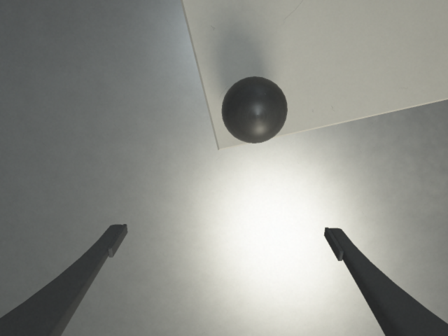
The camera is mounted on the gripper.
Input: gripper axis vs the ball at x=254, y=110: inside 0.02 m? Yes or no?
Output: No.
Input: Measured only along the gripper's pointing direction, how far away from the fingertips is the ball at x=254, y=110? A rough figure will do. Use a full sentence.
Output: The approach-axis offset between the TCP and the ball at x=254, y=110 is 0.12 m.
